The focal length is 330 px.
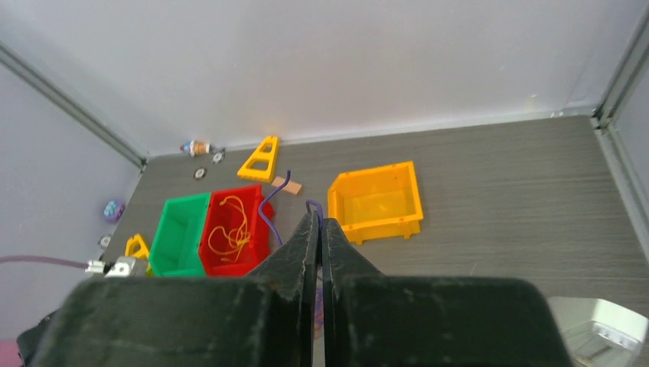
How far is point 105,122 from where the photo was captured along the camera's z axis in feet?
2.94

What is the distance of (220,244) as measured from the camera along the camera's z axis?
69.7cm

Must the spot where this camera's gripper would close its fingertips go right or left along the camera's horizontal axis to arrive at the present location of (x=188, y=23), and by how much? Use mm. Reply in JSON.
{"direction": "left", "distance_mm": 254}

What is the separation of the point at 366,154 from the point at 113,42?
57.7 cm

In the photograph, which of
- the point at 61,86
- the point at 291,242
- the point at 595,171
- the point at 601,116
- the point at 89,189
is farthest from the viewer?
the point at 89,189

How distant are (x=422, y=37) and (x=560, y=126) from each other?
331 millimetres

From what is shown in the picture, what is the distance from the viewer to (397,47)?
600mm

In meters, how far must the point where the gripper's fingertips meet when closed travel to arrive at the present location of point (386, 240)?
0.50

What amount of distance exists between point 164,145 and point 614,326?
3.320 ft

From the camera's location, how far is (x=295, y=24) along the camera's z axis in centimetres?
58.7

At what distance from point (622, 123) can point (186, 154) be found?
1.01m

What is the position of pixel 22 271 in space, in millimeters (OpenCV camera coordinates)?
(-674, 192, 727)

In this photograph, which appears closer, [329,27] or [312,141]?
[329,27]

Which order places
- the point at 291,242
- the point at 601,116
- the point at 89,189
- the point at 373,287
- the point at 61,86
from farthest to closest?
the point at 89,189 → the point at 61,86 → the point at 601,116 → the point at 291,242 → the point at 373,287

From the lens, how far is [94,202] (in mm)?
890

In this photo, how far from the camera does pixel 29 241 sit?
29.27 inches

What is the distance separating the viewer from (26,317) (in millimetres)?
731

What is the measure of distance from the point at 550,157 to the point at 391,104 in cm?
32.1

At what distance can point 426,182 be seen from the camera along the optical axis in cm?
66.3

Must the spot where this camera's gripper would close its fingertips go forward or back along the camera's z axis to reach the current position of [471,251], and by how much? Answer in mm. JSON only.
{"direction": "forward", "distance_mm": 417}

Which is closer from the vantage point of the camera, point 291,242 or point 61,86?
point 291,242

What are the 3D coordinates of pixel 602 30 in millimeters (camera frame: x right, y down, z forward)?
(445, -248, 528)

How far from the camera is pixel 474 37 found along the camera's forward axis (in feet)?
1.85

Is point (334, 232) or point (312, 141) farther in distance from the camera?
point (312, 141)

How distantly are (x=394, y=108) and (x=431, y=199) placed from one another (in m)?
0.22

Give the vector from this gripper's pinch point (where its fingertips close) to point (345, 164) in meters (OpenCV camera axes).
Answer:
(0.046, -0.062, 0.601)

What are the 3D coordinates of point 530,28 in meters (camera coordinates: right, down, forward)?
(0.337, -0.257, 0.539)
